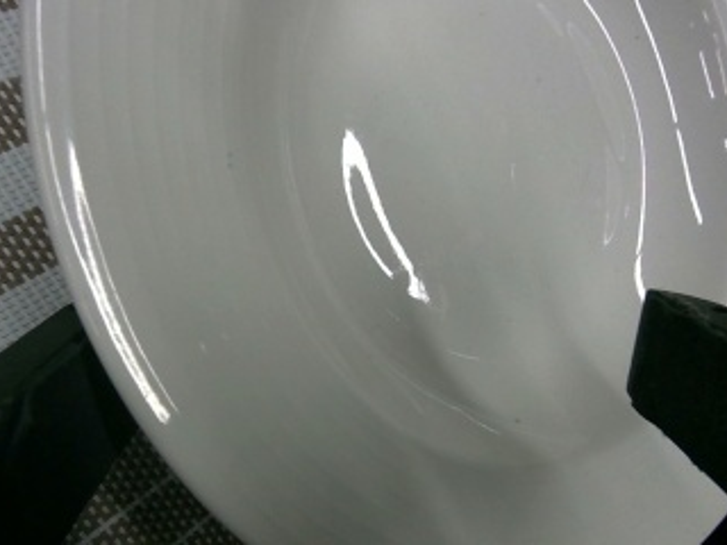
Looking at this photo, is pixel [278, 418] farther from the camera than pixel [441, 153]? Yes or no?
No.
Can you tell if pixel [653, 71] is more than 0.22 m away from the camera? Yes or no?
No.
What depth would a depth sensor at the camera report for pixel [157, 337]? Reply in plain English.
0.070 m, roughly.
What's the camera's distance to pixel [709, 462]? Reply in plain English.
It's 0.077 m away.
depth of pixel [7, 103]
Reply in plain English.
Looks like 0.088 m.
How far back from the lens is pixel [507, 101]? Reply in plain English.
0.134 m, roughly.
